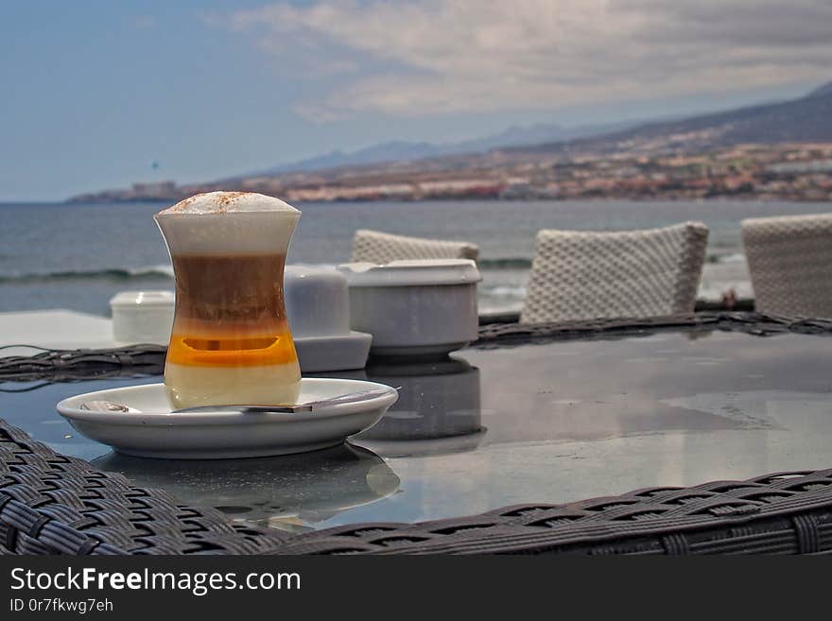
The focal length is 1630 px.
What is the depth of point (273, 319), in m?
0.747
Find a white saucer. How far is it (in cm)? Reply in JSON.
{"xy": [225, 423], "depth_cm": 70.7}
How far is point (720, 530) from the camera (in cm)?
60.5
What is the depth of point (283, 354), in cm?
74.3
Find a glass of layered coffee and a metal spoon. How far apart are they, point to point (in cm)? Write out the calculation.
Glass of layered coffee: at (230, 300), depth ≈ 73.8 cm
Metal spoon: at (249, 409), depth ≈ 70.5 cm
Difference across the image ≈ 4.9 cm
Depth difference = 73.8 - 70.5 = 3.3 cm
Straight-line distance = √(difference across the image² + depth difference²) = √(4.9² + 3.3²) = 5.9 cm
